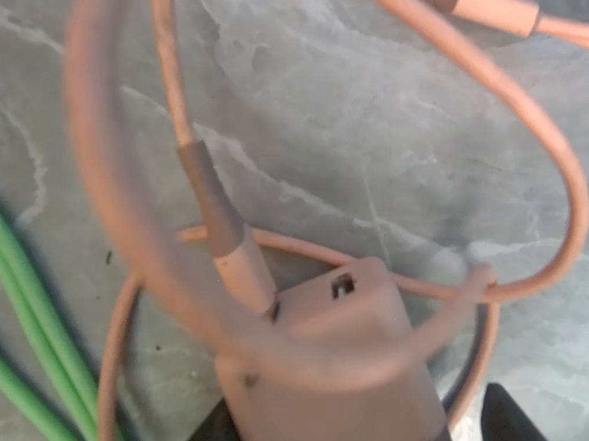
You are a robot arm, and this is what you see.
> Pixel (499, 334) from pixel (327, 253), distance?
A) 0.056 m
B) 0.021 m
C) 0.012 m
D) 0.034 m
A) 0.056 m
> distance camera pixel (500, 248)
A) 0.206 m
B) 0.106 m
B) 0.106 m
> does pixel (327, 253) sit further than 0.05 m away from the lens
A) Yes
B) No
A) Yes
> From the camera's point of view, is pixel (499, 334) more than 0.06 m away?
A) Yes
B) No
A) Yes
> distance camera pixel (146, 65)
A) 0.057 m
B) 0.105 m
B) 0.105 m
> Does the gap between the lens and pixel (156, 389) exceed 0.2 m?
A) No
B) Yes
A) No
